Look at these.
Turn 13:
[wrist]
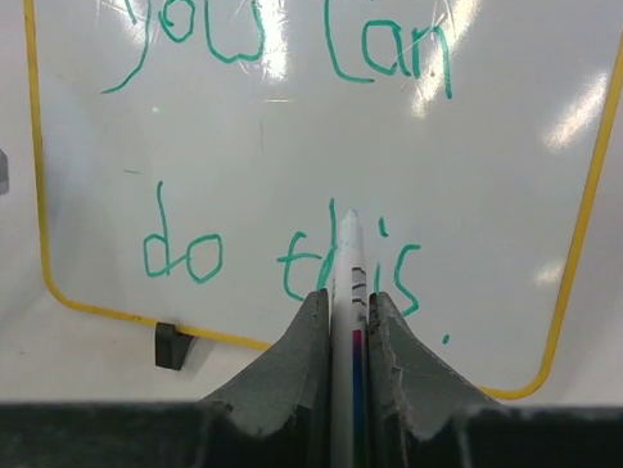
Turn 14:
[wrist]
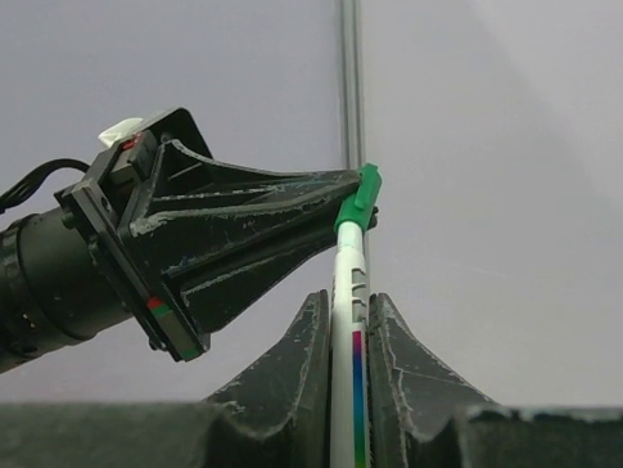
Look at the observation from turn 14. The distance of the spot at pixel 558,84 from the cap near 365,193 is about 58.3 cm.
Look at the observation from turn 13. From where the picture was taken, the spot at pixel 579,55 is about 27.3 cm away.
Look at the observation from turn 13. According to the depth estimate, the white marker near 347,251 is 17.0 cm from the camera.
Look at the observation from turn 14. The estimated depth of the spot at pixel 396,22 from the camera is 83.5 cm.
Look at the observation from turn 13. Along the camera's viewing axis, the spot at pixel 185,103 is 34.0 cm out.
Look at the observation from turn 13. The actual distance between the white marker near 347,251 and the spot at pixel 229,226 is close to 19.6 cm.
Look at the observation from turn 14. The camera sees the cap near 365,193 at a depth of 20.1 cm.
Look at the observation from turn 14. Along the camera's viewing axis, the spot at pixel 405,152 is 87.5 cm out.
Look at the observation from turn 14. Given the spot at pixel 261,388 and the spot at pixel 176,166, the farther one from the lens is the spot at pixel 176,166.
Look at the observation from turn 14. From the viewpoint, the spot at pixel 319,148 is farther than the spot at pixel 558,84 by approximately 22.3 cm.
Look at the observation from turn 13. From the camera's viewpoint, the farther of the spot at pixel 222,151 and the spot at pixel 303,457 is the spot at pixel 222,151.
